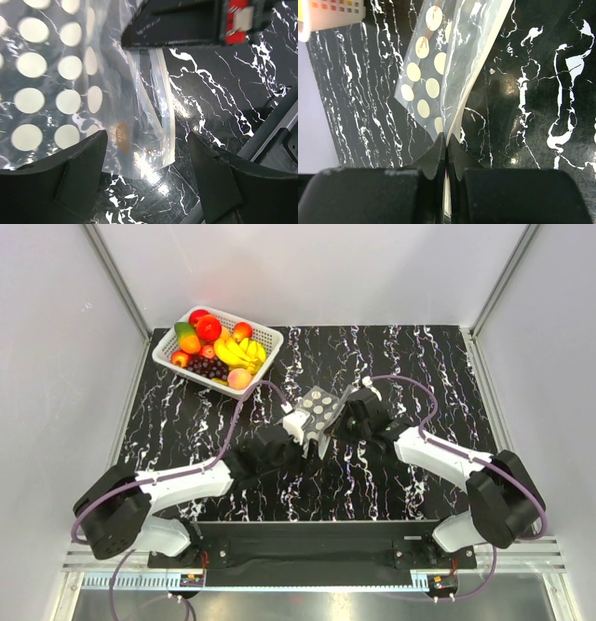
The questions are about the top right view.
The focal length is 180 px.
Input: Need depth of pixel [463, 14] from the camera. In inches, please. Round it.
Output: 8 inches
Input: checking depth order, pixel [489, 107] or pixel [409, 132] nearer the camera?
Output: pixel [489, 107]
Input: What is the distance between the camera and pixel [533, 124] (inches)? Round it.
Output: 8 inches
Input: I want to know how far pixel [507, 119] is from the camera. In inches, please. Round it.
Output: 8 inches
Input: Judge whether pixel [551, 76] lies more than 3.2 inches away from the camera.
Output: yes
Input: how far pixel [409, 132] from pixel [463, 14]
In inches, please. Round it.
Output: 8 inches
Input: Pixel [442, 14]: less than 5 inches from camera?
Output: no
Input: Find the real distance, not the image one, between pixel [533, 124] and pixel [507, 119]. In inches, please. Round it.
Output: 1 inch
